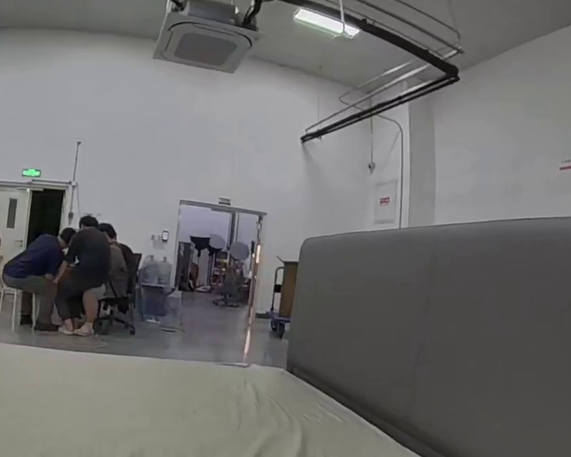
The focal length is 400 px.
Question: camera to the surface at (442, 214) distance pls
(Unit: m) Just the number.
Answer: 8.026

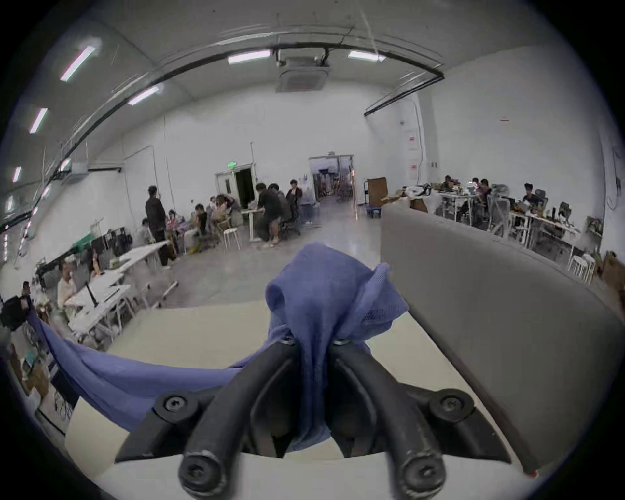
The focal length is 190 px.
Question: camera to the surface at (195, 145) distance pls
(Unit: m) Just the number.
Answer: 5.214

